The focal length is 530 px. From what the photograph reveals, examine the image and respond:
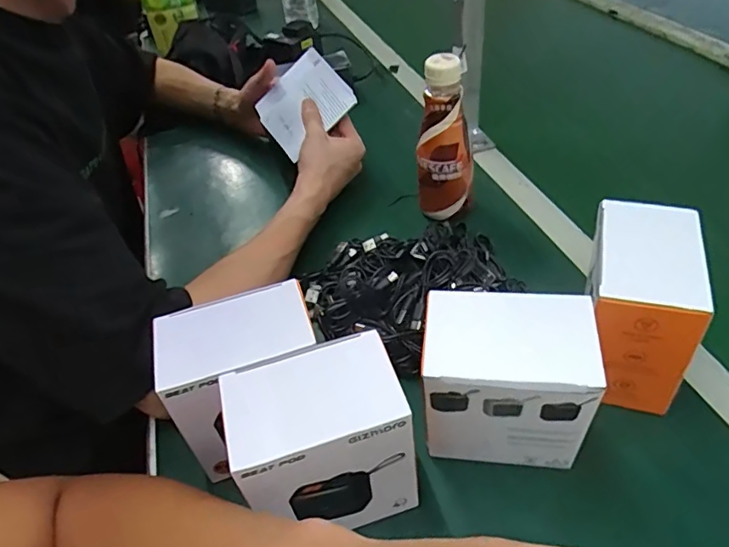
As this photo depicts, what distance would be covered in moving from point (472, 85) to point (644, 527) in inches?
19.84

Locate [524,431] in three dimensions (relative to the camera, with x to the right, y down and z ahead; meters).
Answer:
(0.099, 0.097, 0.329)

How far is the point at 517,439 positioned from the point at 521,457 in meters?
0.030

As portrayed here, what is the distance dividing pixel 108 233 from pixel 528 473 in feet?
1.128

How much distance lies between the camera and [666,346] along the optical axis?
0.339m

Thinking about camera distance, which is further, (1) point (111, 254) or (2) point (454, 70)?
(2) point (454, 70)

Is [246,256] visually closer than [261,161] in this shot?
Yes

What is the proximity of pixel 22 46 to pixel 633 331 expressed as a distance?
0.528m

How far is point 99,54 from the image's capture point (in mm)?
837

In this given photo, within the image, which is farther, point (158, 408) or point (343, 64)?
point (343, 64)

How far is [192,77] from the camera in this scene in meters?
0.760

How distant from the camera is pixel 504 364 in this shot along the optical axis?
0.299 m

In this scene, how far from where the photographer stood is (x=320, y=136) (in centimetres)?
59.7

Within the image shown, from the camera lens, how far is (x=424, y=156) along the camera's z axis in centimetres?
52.5

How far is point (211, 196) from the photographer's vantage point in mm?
644

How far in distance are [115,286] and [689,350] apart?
1.276 feet

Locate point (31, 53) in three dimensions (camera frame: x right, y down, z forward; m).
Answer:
(-0.286, -0.189, 0.457)

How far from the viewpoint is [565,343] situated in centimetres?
30.1

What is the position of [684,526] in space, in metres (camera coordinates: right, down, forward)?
(0.201, 0.159, 0.335)

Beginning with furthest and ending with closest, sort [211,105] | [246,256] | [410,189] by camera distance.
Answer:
[211,105] → [410,189] → [246,256]

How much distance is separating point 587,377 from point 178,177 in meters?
0.566

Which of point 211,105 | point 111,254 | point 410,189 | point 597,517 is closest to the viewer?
point 597,517

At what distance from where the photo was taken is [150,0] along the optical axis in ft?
2.876
